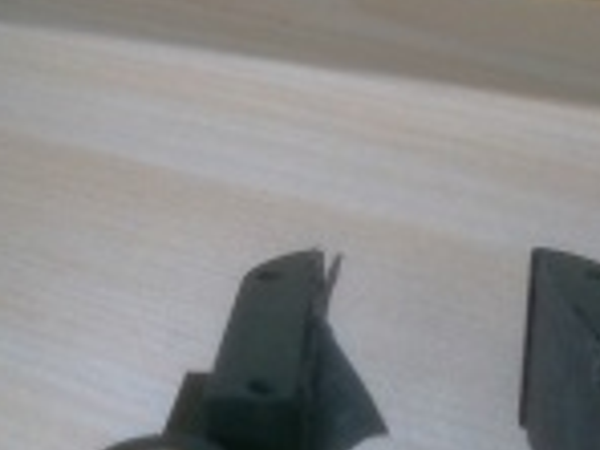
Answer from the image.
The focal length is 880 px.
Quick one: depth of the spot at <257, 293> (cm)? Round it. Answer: The distance between the lens and the spot at <257, 293> is 9 cm.
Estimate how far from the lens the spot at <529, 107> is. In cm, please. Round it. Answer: The depth of the spot at <529, 107> is 17 cm.
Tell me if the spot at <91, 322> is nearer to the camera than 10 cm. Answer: no
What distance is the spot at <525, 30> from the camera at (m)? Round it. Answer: From the viewpoint of this photo, the spot at <525, 30> is 0.18 m away.
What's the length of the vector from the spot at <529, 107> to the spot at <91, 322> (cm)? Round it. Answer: The distance from the spot at <529, 107> to the spot at <91, 322> is 9 cm.
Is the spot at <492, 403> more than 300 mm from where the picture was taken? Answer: no
